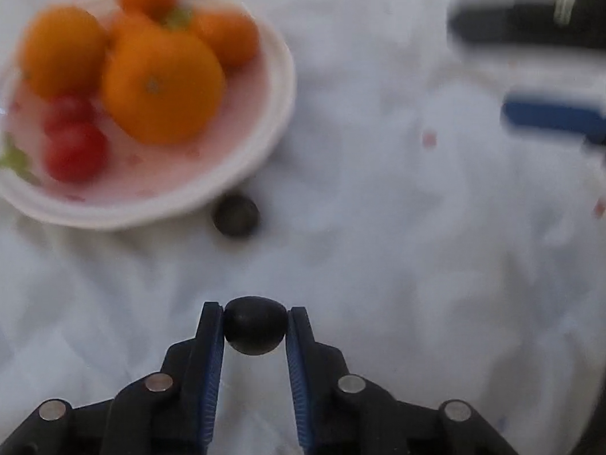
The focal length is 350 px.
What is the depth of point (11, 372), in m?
0.130
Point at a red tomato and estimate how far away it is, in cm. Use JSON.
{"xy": [77, 147], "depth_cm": 16.0}
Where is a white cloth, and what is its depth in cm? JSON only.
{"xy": [459, 253], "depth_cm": 16.8}
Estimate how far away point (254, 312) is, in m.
0.114
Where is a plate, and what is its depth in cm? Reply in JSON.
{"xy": [147, 183], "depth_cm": 17.8}
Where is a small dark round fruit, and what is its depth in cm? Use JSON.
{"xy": [255, 323], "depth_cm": 11.2}
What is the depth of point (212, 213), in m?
0.178
